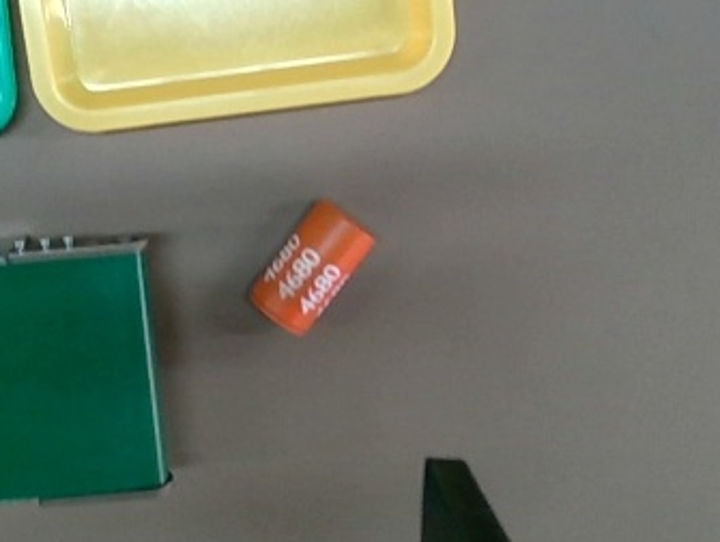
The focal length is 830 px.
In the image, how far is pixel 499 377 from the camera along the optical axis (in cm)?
61.1

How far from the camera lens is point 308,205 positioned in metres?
0.558

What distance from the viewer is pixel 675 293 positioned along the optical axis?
61.5cm

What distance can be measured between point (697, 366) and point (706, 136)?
16.3cm

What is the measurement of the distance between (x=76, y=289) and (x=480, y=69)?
11.60 inches

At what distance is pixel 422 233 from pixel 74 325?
23.7 cm

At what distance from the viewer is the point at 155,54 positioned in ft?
1.694

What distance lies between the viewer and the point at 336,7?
52.7cm

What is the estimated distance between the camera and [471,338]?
1.971 ft

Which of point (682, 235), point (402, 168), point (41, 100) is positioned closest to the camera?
point (41, 100)

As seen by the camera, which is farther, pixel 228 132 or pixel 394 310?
pixel 394 310

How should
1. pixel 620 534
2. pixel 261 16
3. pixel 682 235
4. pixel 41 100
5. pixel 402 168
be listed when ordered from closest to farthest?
pixel 41 100 → pixel 261 16 → pixel 402 168 → pixel 682 235 → pixel 620 534

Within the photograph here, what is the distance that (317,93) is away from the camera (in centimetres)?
51.8

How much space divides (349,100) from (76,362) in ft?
0.766

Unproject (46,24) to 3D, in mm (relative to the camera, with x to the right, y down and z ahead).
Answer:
(-192, -151, 479)

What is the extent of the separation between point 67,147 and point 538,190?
316mm

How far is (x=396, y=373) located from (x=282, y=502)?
0.405 feet

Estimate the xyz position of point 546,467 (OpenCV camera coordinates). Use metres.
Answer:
(0.130, 0.138, 0.635)

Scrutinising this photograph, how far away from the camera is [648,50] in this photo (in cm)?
56.7

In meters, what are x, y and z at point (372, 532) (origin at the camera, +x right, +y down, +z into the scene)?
(0.007, 0.185, 0.627)

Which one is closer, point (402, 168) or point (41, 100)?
point (41, 100)

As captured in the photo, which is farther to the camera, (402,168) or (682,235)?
(682,235)

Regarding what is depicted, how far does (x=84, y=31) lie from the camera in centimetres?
50.5
